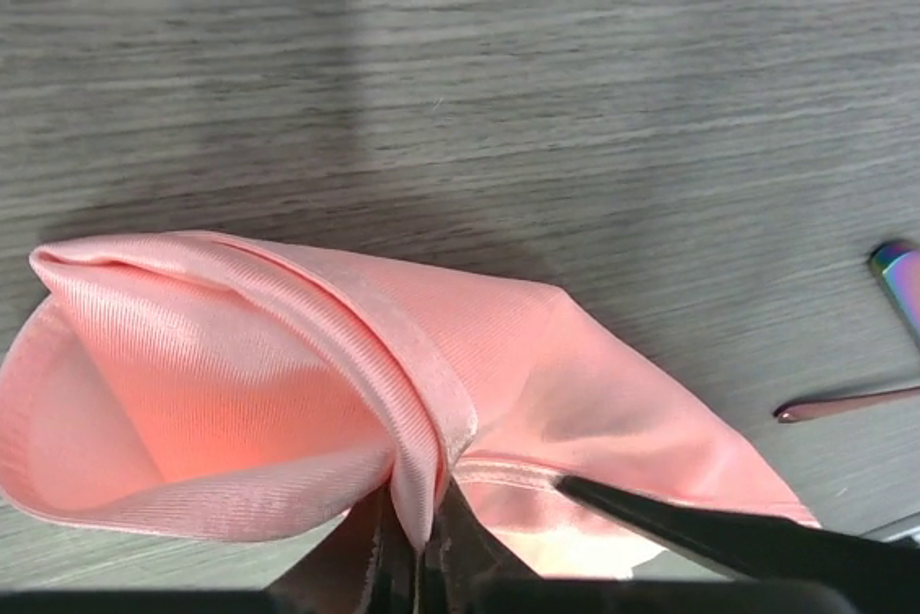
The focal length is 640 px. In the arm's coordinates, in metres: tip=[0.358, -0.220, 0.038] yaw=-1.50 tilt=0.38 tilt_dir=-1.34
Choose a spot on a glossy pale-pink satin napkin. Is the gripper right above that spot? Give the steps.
Glossy pale-pink satin napkin: pixel (215, 386)
Going straight down, the gripper lands at: (381, 404)
Offset right in the image ≈ -0.037 m
Offset up in the image ≈ 0.029 m
Image right, in the arm's axes = (cos(yaw), sin(yaw)) = (cos(-1.50), sin(-1.50)) = (0.071, -0.997)
Image up, in the arm's axes = (-sin(yaw), cos(yaw)) = (0.997, 0.071)
Move = offset right × image right + offset up × image up = -0.037 × (0.071, -0.997) + 0.029 × (0.997, 0.071) = (0.026, 0.039) m
New position = tip + move = (0.358, -0.220) + (0.026, 0.039) = (0.384, -0.181) m
Distance to move = √(0.026² + 0.039²) = 0.047 m
Lined up (within 0.02 m)? 0.047 ≥ 0.02, so no
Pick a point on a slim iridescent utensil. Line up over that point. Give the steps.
Slim iridescent utensil: pixel (909, 272)
Going straight down, the gripper lands at: (381, 404)
Offset right in the image ≈ 0.173 m
Offset up in the image ≈ 0.003 m
Image right, in the arm's axes = (cos(yaw), sin(yaw)) = (cos(-1.50), sin(-1.50)) = (0.071, -0.997)
Image up, in the arm's axes = (-sin(yaw), cos(yaw)) = (0.997, 0.071)
Move = offset right × image right + offset up × image up = 0.173 × (0.071, -0.997) + 0.003 × (0.997, 0.071) = (0.015, -0.172) m
New position = tip + move = (0.358, -0.220) + (0.015, -0.172) = (0.373, -0.392) m
Distance to move = √(0.015² + (-0.172)²) = 0.173 m
Lined up before moving (within 0.02 m)? 0.173 ≥ 0.02, so no
